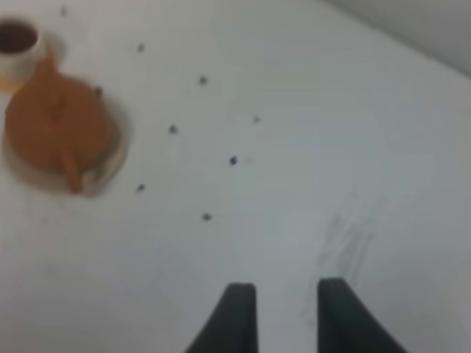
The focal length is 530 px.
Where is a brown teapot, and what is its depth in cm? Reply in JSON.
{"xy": [58, 125], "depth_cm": 45.6}
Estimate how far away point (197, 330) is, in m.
0.462
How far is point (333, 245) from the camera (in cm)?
52.3
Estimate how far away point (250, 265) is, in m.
0.496
